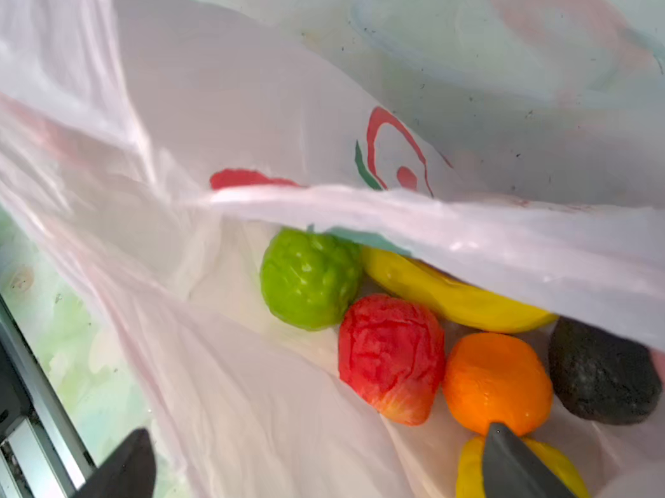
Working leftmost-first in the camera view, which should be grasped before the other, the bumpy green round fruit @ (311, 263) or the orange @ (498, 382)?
the bumpy green round fruit
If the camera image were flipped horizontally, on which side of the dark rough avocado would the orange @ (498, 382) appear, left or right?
right
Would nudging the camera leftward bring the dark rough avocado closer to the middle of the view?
no
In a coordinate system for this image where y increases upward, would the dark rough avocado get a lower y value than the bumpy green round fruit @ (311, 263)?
yes
